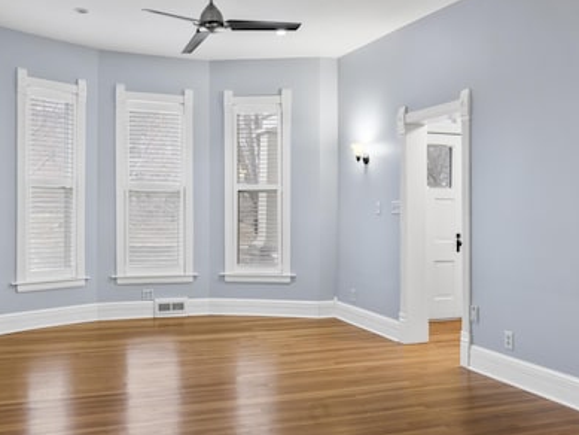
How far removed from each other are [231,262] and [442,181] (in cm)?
275

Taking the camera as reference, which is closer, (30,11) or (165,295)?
(30,11)

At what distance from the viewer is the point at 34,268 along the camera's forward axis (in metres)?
6.12

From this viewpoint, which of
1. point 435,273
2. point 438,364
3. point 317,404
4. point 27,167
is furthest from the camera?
point 435,273

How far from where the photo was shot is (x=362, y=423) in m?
3.60

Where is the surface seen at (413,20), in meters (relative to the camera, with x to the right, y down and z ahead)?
(1.17, -1.87, 5.59)

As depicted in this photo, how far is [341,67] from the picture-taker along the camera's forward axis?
6972mm

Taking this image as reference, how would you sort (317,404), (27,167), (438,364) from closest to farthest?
(317,404)
(438,364)
(27,167)

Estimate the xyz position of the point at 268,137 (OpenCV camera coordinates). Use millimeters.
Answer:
(-258, -967, 7084)

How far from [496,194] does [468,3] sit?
5.35 ft

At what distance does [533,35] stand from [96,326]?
502cm

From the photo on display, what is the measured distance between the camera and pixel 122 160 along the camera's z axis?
6.73 metres

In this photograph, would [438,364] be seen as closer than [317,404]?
No

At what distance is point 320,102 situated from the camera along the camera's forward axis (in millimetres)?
7010

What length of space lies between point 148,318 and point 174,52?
10.2ft

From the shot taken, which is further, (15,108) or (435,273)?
(435,273)

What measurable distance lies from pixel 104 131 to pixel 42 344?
8.29 ft

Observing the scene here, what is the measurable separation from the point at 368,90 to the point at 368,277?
2049 mm

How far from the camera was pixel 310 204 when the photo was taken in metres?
7.02

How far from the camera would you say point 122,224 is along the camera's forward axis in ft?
22.2

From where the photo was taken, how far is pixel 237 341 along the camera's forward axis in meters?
5.69

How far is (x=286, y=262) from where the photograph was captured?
703 centimetres

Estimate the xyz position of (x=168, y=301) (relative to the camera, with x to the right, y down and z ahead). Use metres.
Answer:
(-1.44, 1.00, 6.92)
